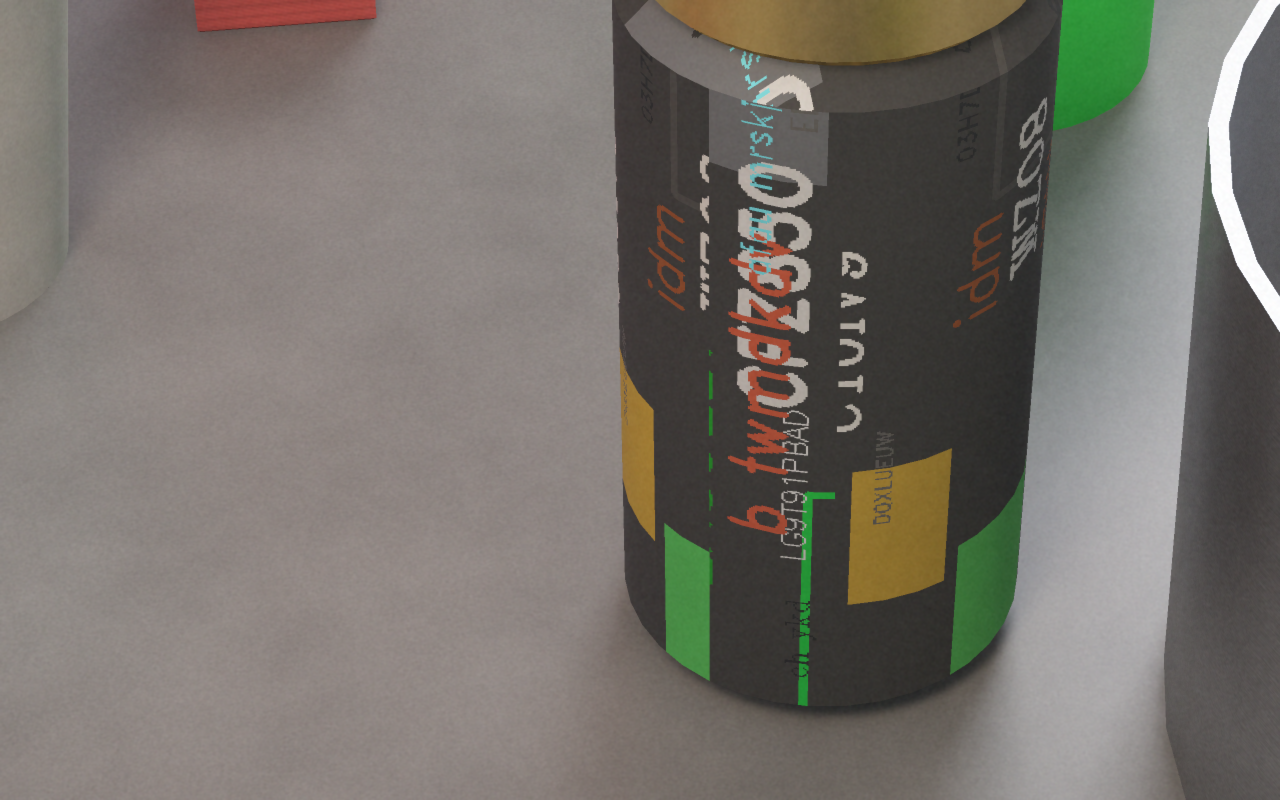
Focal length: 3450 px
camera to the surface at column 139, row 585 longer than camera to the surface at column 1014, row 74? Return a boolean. true
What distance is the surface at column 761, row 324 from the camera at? approximately 0.534 m
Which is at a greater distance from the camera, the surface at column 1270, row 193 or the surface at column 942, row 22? the surface at column 1270, row 193
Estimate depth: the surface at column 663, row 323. approximately 0.548 m
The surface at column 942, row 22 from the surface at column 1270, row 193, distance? approximately 0.102 m
